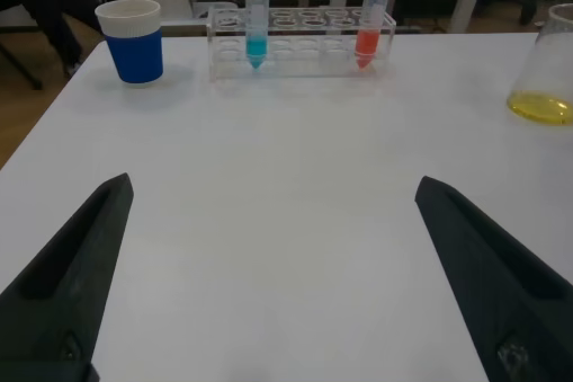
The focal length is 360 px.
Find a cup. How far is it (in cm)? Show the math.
Location: (128, 17)
Endpoints: (107, 43), (160, 41)
Apparent size = sqrt((160 - 107)^2 + (43 - 41)^2) = 53 px
True size: about 6.4 cm
Distance = focal length * true size / apparent size = 360 * 6.4 / 53 = 43.5 cm
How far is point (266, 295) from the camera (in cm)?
25.9
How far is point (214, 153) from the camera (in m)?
0.380
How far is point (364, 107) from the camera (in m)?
0.445
